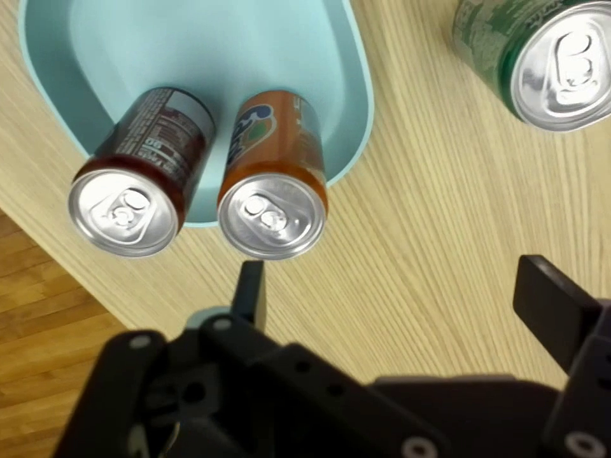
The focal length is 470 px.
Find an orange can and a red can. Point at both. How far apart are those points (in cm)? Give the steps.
Orange can: at (277, 166), depth ≈ 21.9 cm
Red can: at (153, 155), depth ≈ 22.7 cm
Offset in the image plane ≈ 6.1 cm
Depth offset = 22.7 - 21.9 = 0.8 cm
Straight-line distance = √(offset in the image plane² + depth offset²) = √(6.1² + 0.8²) = 6.2 cm
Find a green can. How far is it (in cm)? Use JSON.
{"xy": [547, 63], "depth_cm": 19.2}
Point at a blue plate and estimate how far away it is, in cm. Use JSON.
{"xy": [179, 51], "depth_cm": 28.4}
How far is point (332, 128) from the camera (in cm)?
31.0
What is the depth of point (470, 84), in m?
0.298
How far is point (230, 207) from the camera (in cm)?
22.7
